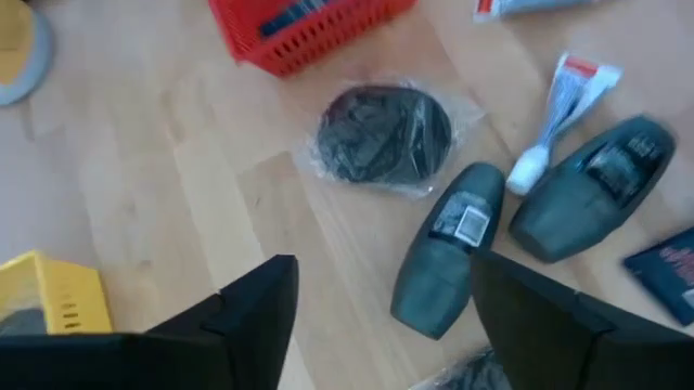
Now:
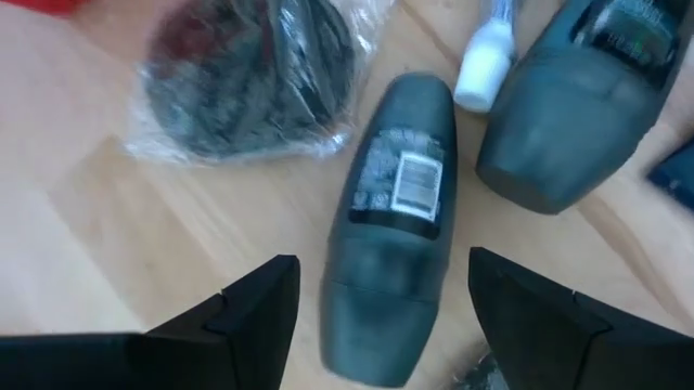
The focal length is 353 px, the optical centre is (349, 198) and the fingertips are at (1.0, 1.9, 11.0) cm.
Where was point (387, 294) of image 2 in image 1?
[441, 279]
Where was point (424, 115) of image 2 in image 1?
[485, 188]
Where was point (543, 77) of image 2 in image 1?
[558, 184]
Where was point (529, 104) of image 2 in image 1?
[547, 197]
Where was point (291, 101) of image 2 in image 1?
[406, 160]
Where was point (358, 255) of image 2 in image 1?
[428, 255]
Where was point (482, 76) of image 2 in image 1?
[524, 174]
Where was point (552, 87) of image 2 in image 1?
[561, 191]
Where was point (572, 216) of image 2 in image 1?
[563, 270]
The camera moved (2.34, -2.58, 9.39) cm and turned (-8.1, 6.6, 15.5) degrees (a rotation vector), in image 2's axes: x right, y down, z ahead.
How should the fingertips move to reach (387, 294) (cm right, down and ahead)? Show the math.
In image 1: (441, 279)
Lens distortion: small
Without the rotation = (441, 279) rotated by (8.1, -6.6, -15.5) degrees = (409, 206)
Shift in y = 206 - 294 = -88 px
Pixels from centre = 206 - 198 = 8 px
Depth = (focal length * move down - pixels from centre * move ahead) / shift = (353 * (-2.58) - 8 * 9.39) / (-88) = (-910.74 - 75.12) / (-88) = -985.86 / (-88) = 11.2 cm
Right of the camera = (x - centre x) * depth / focal length = (387 - 349) * 11.2 / 353 = 1.2 cm
Down from the camera = (y - centre y) * depth / focal length = (294 - 198) * 11.2 / 353 = 3.0 cm
Offset = (right, down, depth) - fingertips = (1.2, 3.0, 11.2) - (1.0, 1.9, 11.0) = (0.2, 1.1, 0.2) cm
Would the fingertips close on that exact spot? maybe
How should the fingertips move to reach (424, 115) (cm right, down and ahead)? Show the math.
In image 1: (485, 188)
Lens distortion: small
Without the rotation = (485, 188) rotated by (8.1, -6.6, -15.5) degrees = (429, 109)
Shift in y = 109 - 115 = -6 px, too small to triangulate
Depth by eye ~ 12.9 cm
Right of the camera = (x - centre x) * depth / focal length = (424 - 349) * 12.9 / 353 = 2.7 cm
Down from the camera = (y - centre y) * depth / focal length = (115 - 198) * 12.9 / 353 = -3.0 cm
Offset = (right, down, depth) - fingertips = (2.7, -3.0, 12.9) - (1.0, 1.9, 11.0) = (1.7, -4.9, 1.9) cm
Would the fingertips close on that exact spot? no
